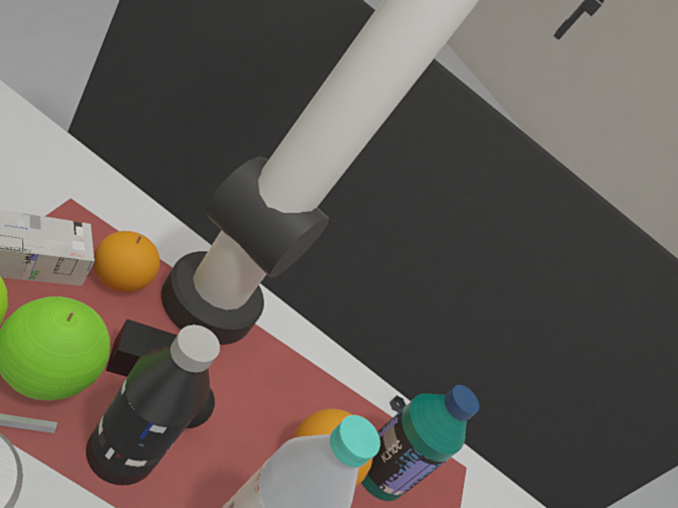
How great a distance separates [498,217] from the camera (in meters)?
0.99

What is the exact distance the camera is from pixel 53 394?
0.51 m

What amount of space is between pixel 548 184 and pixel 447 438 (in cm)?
48.2

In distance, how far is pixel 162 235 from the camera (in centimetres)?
73.7

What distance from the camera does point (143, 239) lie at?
64.2 centimetres

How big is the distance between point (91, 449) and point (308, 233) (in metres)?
0.25

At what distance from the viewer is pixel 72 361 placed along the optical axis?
1.662ft

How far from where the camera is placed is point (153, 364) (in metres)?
0.47

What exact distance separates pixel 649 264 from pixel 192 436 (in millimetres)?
692

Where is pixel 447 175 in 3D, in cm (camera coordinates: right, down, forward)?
(16.4, -11.8, 98.9)

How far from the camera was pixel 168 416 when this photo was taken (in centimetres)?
46.9

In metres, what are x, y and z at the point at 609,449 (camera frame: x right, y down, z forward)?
(0.465, 0.335, 1.107)

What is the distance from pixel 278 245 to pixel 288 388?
179mm

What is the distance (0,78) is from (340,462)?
1811 mm

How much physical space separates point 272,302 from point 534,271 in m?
0.45

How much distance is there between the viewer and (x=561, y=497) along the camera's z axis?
1.19 m

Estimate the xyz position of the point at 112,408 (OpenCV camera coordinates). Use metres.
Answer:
(-0.166, 0.114, 0.497)

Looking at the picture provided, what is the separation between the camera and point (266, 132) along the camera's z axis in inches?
42.01
